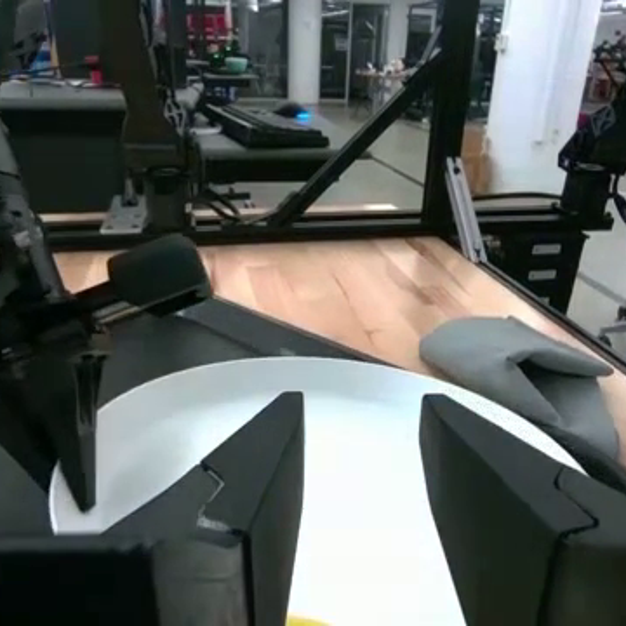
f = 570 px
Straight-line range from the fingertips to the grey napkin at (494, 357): 28.8 cm.
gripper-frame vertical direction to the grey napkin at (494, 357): Down.
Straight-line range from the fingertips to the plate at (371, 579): 18.3 cm.
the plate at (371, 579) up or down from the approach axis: Down.
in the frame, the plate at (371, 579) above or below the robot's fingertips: Below.
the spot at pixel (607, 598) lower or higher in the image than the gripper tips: Lower.
